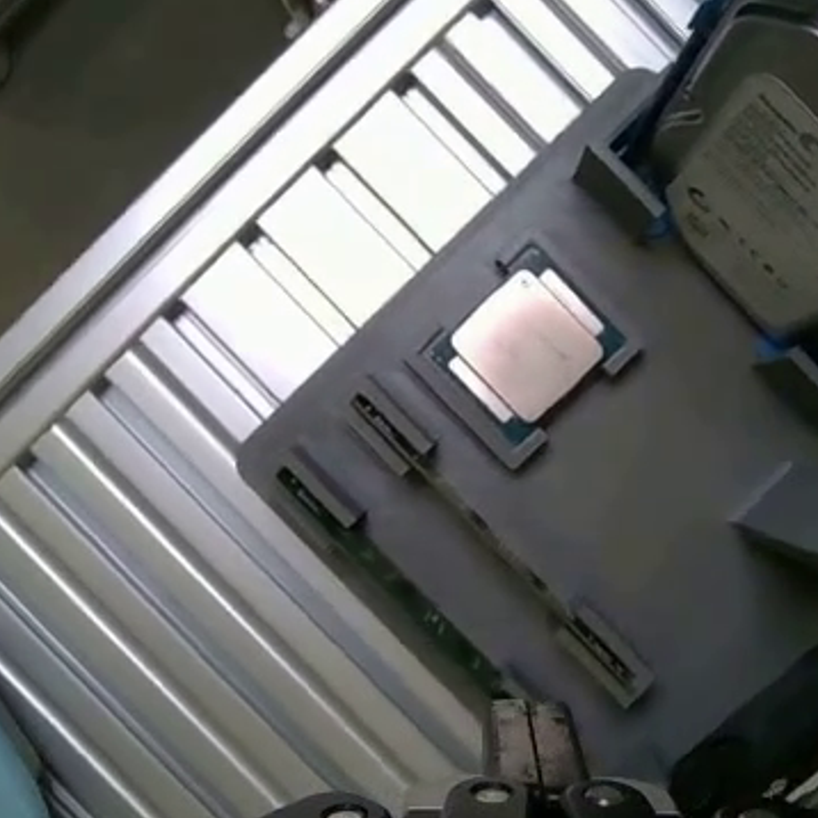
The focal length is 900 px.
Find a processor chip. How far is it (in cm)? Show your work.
Location: (528, 341)
Endpoints: (488, 385), (577, 296)
Size in the image = √((577 - 488)² + (385 - 296)²) = 126 px
Real size ≈ 4.3 cm
Distance = focal length · real size / size in the image = 900 · 4.3 / 126 = 30.7 cm
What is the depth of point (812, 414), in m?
0.311
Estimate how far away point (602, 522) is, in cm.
32.4
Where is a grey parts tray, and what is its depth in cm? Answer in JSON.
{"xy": [570, 535], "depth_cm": 32.4}
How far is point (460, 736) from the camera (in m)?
0.334
